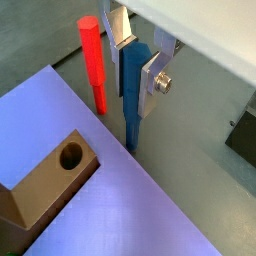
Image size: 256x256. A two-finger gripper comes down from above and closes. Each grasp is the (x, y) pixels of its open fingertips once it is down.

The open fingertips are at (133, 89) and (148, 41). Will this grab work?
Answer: No

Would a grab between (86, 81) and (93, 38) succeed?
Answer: Yes

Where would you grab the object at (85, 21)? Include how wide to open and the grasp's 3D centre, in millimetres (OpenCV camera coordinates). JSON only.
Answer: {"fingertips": [[74, 61], [111, 53]], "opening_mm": 43, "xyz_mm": [-36, -62, 180]}

